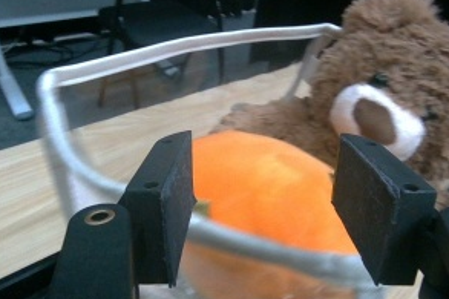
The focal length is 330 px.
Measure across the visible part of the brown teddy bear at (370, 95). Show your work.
True span: about 13.0 cm
Edge pixels: (327, 47), (448, 182)
Span in pixels = sqrt((448 - 327)^2 + (182 - 47)^2) = 181 px
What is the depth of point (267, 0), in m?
1.49
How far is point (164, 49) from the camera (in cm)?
21.9
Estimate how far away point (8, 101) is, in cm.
143.4
